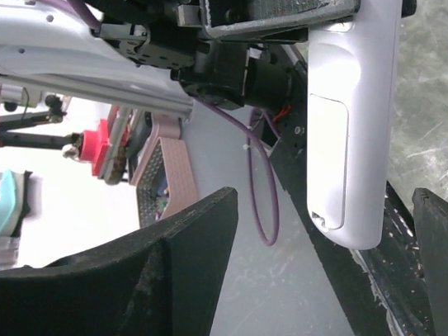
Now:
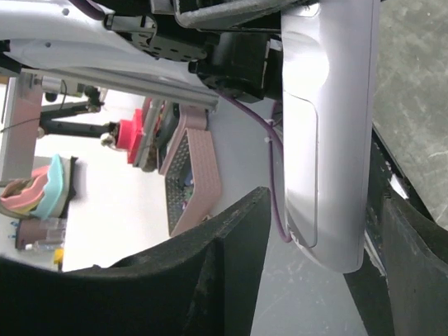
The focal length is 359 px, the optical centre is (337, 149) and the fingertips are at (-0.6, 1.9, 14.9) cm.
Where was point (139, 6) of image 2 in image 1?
[143, 16]
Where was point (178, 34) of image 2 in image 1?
[169, 42]
